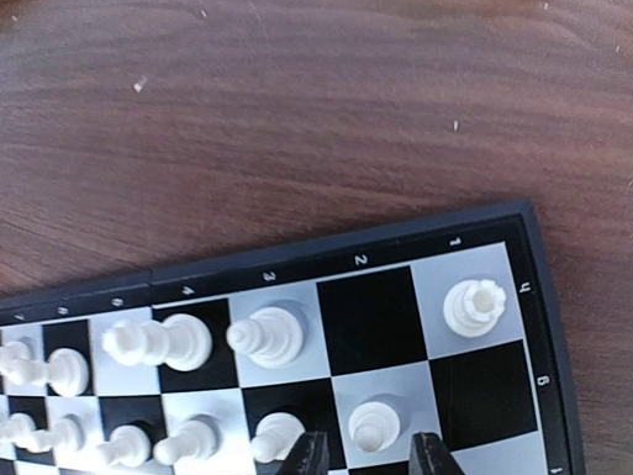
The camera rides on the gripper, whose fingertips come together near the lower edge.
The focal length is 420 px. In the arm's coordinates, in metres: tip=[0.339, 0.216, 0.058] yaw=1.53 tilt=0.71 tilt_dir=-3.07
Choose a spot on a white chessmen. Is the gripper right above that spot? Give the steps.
White chessmen: pixel (178, 343)
Going straight down, the gripper lands at: (377, 433)
Offset right in the picture ≈ -0.061 m
Offset up in the picture ≈ 0.028 m
Picture right, in the arm's axes = (cos(yaw), sin(yaw)) = (cos(1.53), sin(1.53)) = (0.041, 0.999)
Picture up, in the arm's axes = (-sin(yaw), cos(yaw)) = (-0.999, 0.041)
Move = offset right · picture right + offset up · picture up = -0.061 · (0.041, 0.999) + 0.028 · (-0.999, 0.041) = (-0.030, -0.060) m
Goal = tip + move = (0.339, 0.216) + (-0.030, -0.060) = (0.309, 0.156) m
Length of the move = √((-0.030)² + (-0.060)²) = 0.067 m
Lined up (within 0.02 m)? 0.067 ≥ 0.02, so no
